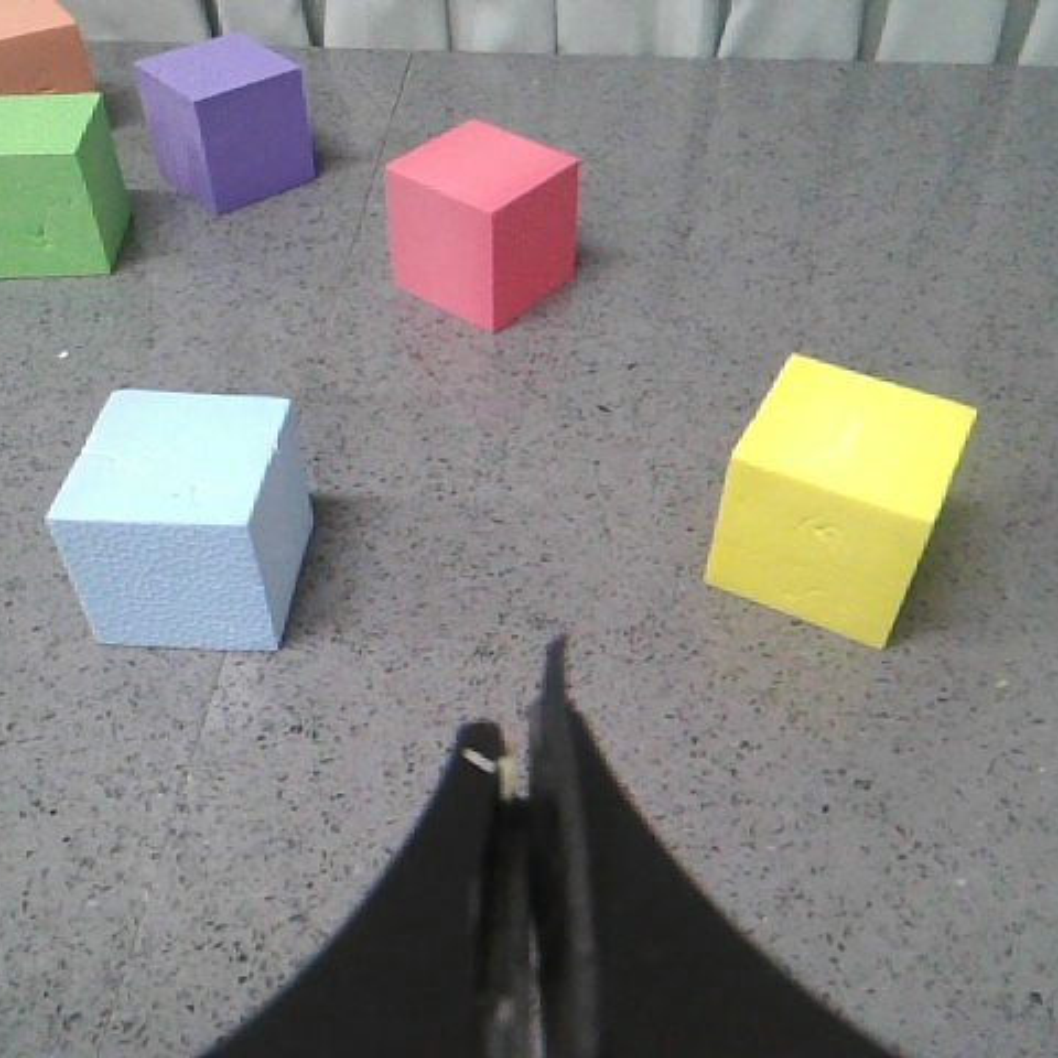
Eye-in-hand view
(1) Suppose each object is pasted where the other one was. Is the red cube located at [483, 199] now to the left or right of the green cube located at [29, 166]?
Solution: left
(2) Numbering them 1 and 2 from the right in this photo, which gets number 1, the red cube located at [483, 199] or the green cube located at [29, 166]?
Solution: the red cube
